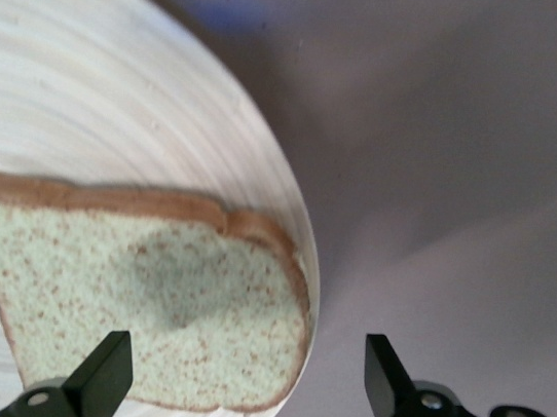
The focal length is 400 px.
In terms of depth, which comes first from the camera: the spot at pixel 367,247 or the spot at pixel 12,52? the spot at pixel 12,52
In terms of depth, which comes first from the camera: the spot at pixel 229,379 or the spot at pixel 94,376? the spot at pixel 94,376
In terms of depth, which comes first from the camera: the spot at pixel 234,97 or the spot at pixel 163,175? the spot at pixel 234,97
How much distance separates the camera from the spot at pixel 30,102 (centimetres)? approximately 15.0 centimeters
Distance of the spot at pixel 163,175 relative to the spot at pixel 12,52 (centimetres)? approximately 6.8 centimeters
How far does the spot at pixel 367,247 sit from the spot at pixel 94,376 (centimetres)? approximately 14.0 centimeters
